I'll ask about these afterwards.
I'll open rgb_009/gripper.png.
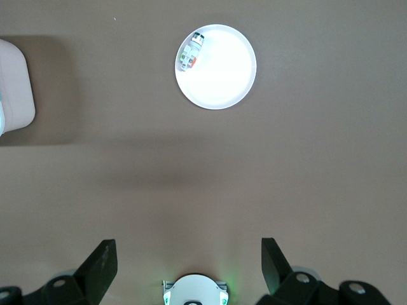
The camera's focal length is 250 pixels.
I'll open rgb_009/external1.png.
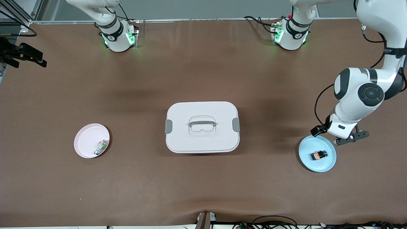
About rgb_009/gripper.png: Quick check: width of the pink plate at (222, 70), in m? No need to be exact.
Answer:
0.19 m
